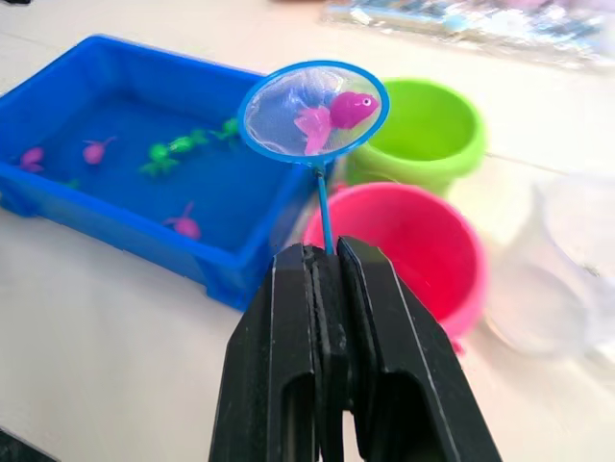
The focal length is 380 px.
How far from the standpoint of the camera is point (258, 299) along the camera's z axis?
7.0cm

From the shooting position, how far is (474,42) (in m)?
0.513

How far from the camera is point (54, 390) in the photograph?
26.5 centimetres

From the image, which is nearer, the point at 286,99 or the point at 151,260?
the point at 286,99

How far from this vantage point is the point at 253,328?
6.4 cm

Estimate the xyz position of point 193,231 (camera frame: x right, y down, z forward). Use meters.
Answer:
(-0.097, 0.003, 0.322)

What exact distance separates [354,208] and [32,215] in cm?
30.3

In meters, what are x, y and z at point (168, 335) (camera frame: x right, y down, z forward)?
(-0.105, 0.081, 0.284)

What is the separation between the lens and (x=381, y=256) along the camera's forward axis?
7.7 centimetres

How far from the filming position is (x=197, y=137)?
15.22 inches

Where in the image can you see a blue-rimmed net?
(313, 106)

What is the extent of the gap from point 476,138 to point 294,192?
0.142 m

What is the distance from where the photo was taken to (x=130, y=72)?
0.399 metres

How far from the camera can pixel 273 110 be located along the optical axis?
0.642 feet

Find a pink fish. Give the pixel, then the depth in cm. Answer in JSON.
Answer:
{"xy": [349, 108], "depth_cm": 18.4}

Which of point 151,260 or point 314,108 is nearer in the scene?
point 314,108

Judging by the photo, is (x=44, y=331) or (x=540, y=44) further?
(x=540, y=44)

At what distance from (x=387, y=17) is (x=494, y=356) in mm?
501

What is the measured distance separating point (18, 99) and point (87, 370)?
25.8 centimetres
